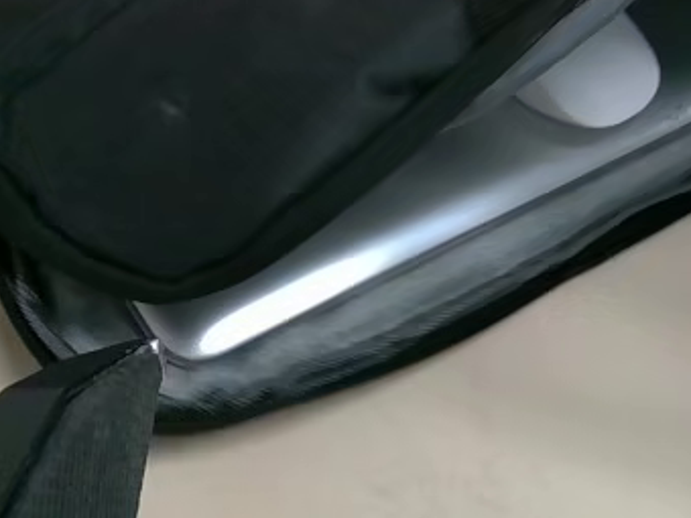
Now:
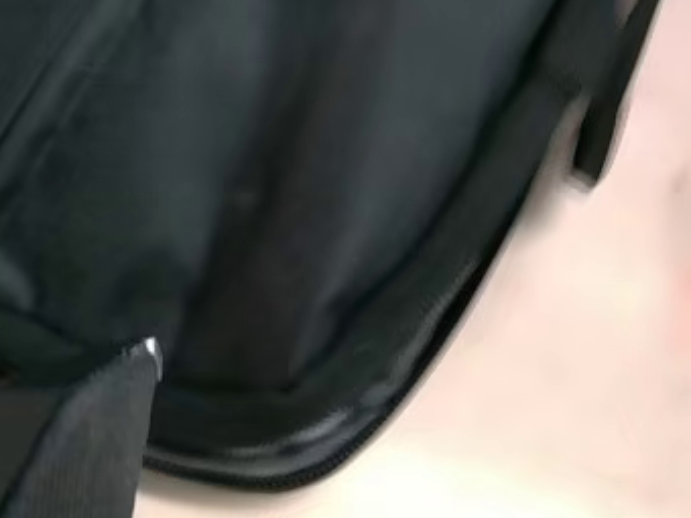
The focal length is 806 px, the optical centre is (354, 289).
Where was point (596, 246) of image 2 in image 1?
[661, 496]
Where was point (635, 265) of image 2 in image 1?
out of view
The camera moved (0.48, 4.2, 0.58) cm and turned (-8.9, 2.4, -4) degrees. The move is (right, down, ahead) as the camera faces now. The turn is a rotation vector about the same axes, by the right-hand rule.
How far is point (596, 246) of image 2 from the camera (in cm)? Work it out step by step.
Match in image 1: (661, 496)
Lens distortion: small
Corrected for the turn = (661, 496) rotated by (8.9, -2.4, 4) degrees = (605, 383)
Parallax in y = 383 − 246 = 137 px
Pixels from centre = 383 − 289 = 94 px
Depth = (focal length × move down − pixels from centre × move ahead) / parallax = (806 × 4.2 − 94 × 0.58) / 137 = (3385.2 − 54.52) / 137 = 3330.68 / 137 = 24.3 cm
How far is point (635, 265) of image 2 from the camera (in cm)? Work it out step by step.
Match in image 1: out of view, so can't triangulate
Depth ≈ 23.8 cm
